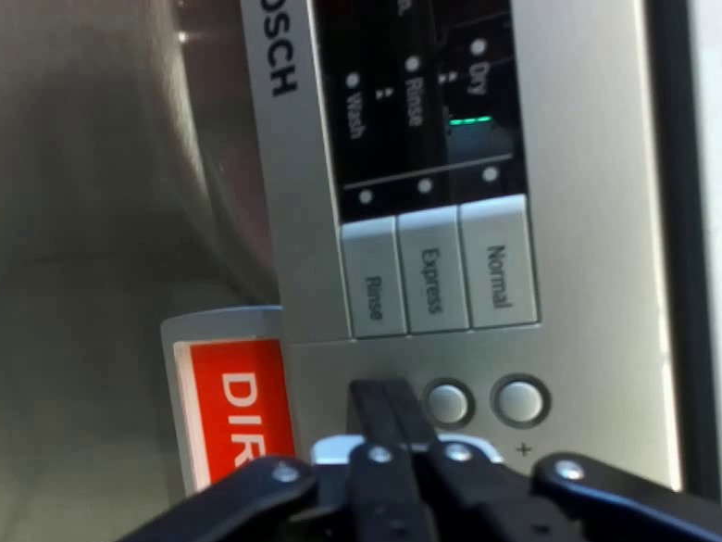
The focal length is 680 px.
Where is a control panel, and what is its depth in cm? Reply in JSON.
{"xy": [590, 277], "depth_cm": 15.6}
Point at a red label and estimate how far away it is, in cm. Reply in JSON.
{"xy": [242, 408], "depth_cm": 22.3}
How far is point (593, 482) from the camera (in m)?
0.116
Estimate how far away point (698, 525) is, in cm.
10.4
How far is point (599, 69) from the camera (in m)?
0.148
